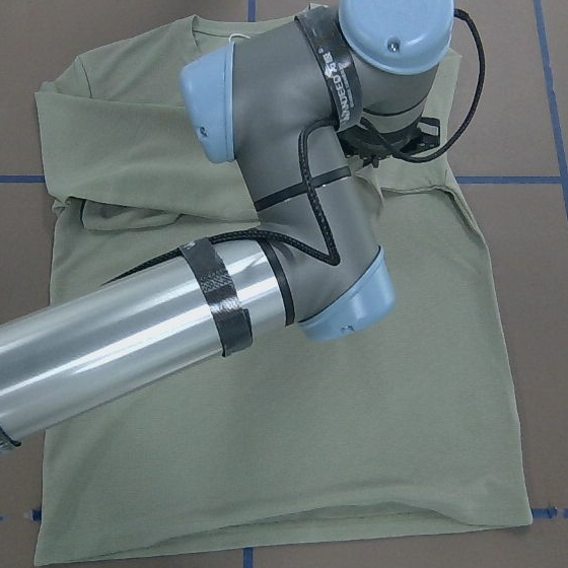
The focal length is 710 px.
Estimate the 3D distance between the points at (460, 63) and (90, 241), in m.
0.55
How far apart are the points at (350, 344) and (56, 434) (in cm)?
34.4
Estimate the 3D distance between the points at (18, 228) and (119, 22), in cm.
32.6
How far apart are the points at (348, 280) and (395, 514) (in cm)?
37.9
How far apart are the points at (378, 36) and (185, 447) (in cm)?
50.2
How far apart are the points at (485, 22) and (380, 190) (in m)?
0.31
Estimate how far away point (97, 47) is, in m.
0.96
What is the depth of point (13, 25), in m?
0.98
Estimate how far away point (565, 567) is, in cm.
74.0
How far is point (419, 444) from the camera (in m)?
0.79
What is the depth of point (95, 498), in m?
0.76
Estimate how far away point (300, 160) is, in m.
0.49
